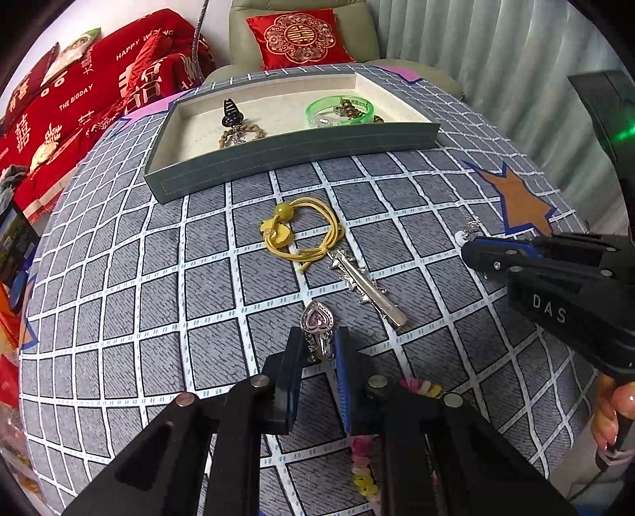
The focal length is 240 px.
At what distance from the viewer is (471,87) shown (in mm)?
627

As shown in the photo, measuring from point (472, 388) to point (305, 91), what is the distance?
0.418m

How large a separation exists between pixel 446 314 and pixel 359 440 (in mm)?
91

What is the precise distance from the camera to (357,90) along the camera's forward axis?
1.049 ft

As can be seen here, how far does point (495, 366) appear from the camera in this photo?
11.9 centimetres

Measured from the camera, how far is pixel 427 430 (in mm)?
62

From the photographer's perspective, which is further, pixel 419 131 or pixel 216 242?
pixel 419 131

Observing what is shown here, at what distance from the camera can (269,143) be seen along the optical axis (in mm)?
175

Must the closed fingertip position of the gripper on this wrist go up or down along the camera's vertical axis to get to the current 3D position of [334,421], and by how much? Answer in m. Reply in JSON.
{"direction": "down", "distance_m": 0.041}

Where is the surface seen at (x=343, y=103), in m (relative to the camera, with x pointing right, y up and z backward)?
(0.027, 0.195, -0.236)

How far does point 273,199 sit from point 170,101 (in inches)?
17.83

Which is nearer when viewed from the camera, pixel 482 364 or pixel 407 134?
pixel 482 364

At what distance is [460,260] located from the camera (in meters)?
0.159

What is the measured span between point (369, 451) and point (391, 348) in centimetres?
5.9

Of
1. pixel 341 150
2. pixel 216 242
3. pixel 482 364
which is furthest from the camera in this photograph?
pixel 341 150

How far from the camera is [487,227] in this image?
17.5cm

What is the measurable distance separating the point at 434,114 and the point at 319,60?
818 millimetres

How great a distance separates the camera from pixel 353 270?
0.144 metres

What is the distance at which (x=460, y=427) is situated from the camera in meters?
0.053

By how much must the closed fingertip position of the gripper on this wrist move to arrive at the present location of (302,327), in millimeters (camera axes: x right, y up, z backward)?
(-10, 4, -1)

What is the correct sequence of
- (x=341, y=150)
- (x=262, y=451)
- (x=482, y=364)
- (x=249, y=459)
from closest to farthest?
(x=249, y=459) → (x=262, y=451) → (x=482, y=364) → (x=341, y=150)

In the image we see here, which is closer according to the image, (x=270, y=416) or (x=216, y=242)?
(x=270, y=416)

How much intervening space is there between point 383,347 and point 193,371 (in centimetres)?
10.9

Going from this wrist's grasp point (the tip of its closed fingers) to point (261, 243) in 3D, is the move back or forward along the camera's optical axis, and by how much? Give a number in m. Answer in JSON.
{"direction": "forward", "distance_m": 0.031}

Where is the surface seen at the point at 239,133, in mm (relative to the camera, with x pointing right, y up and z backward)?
(-88, 150, -225)

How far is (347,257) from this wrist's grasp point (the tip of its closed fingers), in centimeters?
5.0

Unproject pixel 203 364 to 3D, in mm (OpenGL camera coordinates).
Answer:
(-66, -52, -120)
